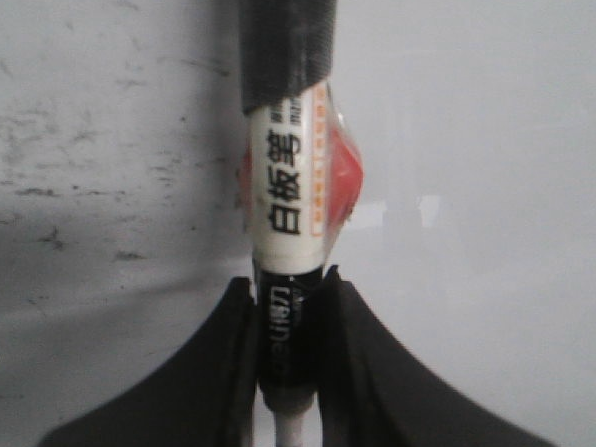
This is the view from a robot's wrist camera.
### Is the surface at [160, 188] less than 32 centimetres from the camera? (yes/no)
Yes.

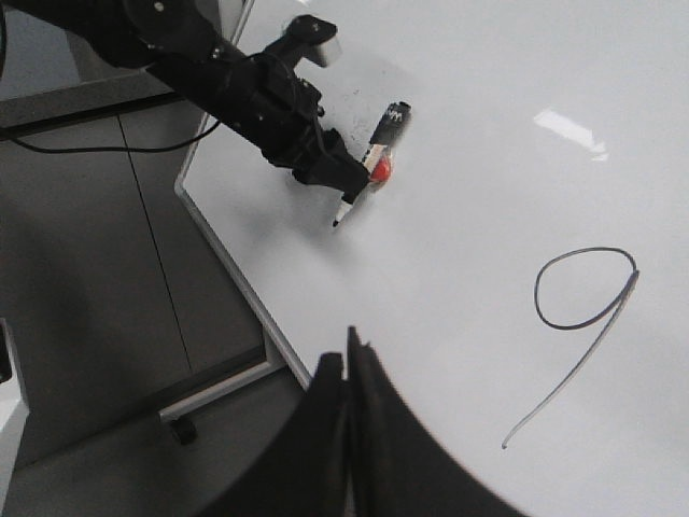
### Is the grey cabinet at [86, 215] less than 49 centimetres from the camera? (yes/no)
No.

